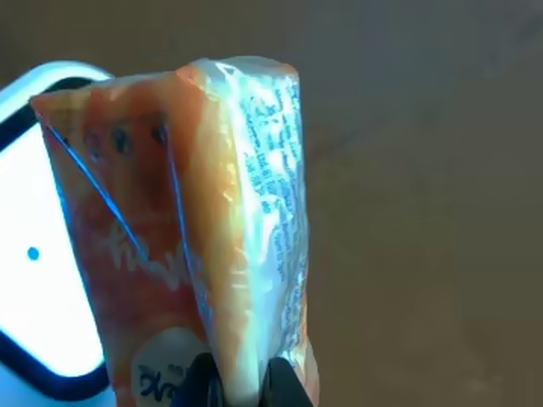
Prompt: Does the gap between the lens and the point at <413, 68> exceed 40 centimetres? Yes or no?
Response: no

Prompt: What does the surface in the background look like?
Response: The background is a plain, brownish surface that appears blurred.

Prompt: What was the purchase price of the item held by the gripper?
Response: The purchase price cannot be determined from the photo.

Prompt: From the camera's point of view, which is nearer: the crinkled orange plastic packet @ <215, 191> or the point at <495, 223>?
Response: crinkled orange plastic packet @ <215, 191>

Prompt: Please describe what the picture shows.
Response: The picture shows a shiny orange and white plastic packet held by dark gripper fingers, with a bright white object with a black band behind it on the left and a brownish background.

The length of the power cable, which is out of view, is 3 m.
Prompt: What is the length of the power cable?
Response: 3 m

